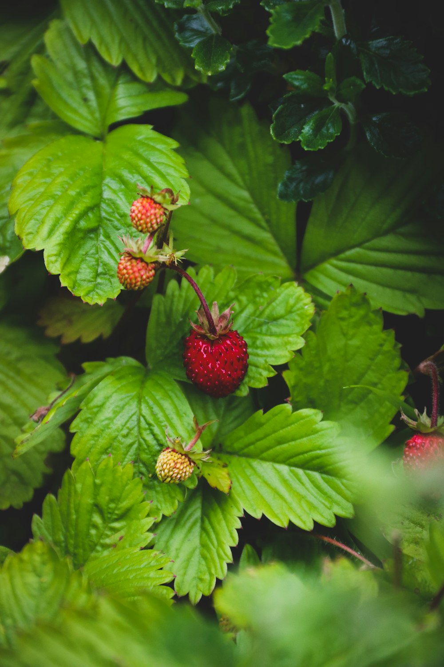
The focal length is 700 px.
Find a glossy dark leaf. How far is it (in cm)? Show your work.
Position in the image: (393, 65)
Endpoints: (357, 46), (429, 84)
Apparent span = sqrt((429 - 357)**2 + (84 - 46)**2) = 81 px
Actual span ~ 1.9 cm
Distance from the camera = focal length * actual span / apparent span = 700 * 1.9 / 81 = 16.4 cm
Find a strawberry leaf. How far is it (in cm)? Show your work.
Position in the image: (90, 202)
Endpoints: (45, 262), (149, 126)
Apparent span = sqrt((149 - 45)**2 + (262 - 126)**2) = 171 px
Actual span ~ 4.1 cm
Distance from the camera = focal length * actual span / apparent span = 700 * 4.1 / 171 = 16.8 cm
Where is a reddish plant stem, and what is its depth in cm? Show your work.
Position in the image: (199, 295)
Endpoints: (173, 263), (217, 334)
Apparent span = sqrt((217 - 173)**2 + (334 - 263)**2) = 84 px
Actual span ~ 1.9 cm
Distance from the camera = focal length * actual span / apparent span = 700 * 1.9 / 84 = 15.8 cm
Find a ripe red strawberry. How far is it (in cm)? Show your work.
Position in the image: (216, 355)
Endpoints: (213, 303), (220, 397)
Apparent span = sqrt((220 - 213)**2 + (397 - 303)**2) = 94 px
Actual span ~ 2.2 cm
Distance from the camera = focal length * actual span / apparent span = 700 * 2.2 / 94 = 16.4 cm
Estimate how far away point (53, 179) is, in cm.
17.2
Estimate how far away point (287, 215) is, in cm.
19.9
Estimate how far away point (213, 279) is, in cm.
18.3
